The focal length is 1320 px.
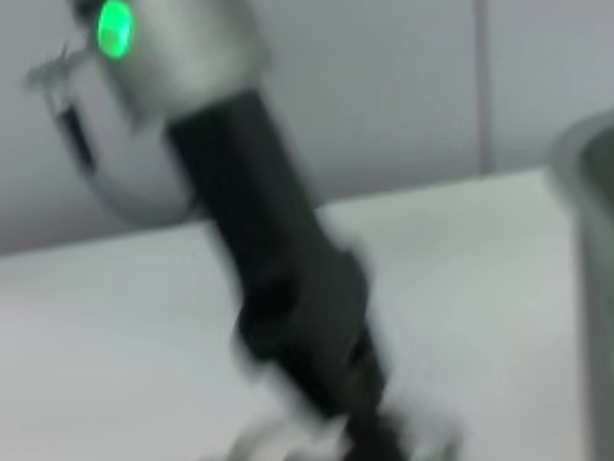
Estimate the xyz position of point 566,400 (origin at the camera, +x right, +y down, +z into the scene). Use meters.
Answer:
(0.118, 0.077, 0.620)

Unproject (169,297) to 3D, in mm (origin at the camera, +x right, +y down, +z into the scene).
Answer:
(-75, 37, 728)

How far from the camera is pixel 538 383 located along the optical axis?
24.95 inches

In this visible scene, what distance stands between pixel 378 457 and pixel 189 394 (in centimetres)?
20.6

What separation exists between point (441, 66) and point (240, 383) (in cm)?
25.9

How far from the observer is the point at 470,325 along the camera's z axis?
2.225 feet

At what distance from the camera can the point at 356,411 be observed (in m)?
0.460

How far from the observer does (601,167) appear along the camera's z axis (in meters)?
0.437

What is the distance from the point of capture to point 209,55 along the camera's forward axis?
424 millimetres

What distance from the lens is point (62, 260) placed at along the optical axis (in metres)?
0.775

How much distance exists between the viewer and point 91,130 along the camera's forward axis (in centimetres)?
79.5

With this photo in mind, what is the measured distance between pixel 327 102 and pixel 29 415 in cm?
27.3

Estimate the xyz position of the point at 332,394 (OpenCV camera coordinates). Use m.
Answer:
(0.008, 0.055, 0.457)

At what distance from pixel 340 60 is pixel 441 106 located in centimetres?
7.3

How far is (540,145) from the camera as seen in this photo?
84.9 centimetres

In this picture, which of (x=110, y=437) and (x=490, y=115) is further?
(x=490, y=115)

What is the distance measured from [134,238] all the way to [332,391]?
356mm

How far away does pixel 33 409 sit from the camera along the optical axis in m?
0.653
